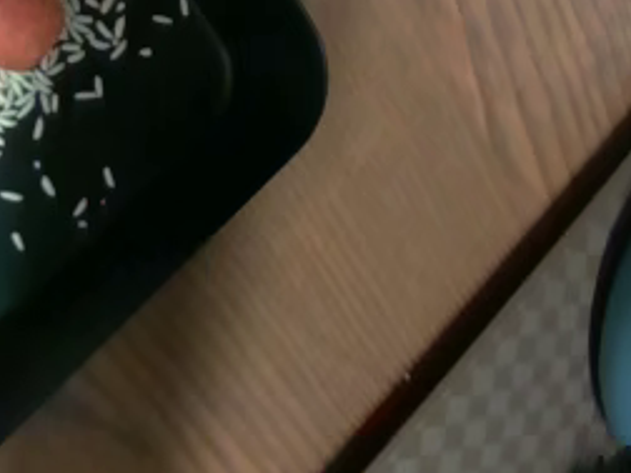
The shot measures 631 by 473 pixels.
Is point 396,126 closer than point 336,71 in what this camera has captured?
No

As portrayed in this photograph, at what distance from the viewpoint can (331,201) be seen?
0.30 meters

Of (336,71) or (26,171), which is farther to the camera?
(336,71)

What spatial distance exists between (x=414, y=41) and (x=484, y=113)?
0.05 metres

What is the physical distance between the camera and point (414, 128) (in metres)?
0.32

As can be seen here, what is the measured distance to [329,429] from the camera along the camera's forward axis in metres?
0.32

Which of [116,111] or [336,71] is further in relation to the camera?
[336,71]

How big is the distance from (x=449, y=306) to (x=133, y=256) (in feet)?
0.52

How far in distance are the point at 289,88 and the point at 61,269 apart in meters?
0.09

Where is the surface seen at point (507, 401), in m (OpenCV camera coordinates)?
(0.082, 0.072, 0.371)

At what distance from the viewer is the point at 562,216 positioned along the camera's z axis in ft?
1.24

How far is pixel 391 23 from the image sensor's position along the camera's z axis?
0.980 ft

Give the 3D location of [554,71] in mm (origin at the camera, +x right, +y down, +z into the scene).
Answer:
(99, -70, 355)

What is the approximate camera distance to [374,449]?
1.120ft

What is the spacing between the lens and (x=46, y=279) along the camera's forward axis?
9.40 inches

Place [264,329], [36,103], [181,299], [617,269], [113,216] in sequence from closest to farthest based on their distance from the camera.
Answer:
1. [36,103]
2. [113,216]
3. [181,299]
4. [264,329]
5. [617,269]

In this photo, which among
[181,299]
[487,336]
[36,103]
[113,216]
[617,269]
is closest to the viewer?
[36,103]

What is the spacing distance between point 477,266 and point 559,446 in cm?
10.8

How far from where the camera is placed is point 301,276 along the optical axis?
0.30m

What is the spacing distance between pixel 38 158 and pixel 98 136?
0.78 inches

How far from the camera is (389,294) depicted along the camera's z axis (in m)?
0.33

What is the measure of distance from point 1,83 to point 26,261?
0.175 feet

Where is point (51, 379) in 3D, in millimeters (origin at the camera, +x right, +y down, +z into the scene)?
(-70, 38, 209)
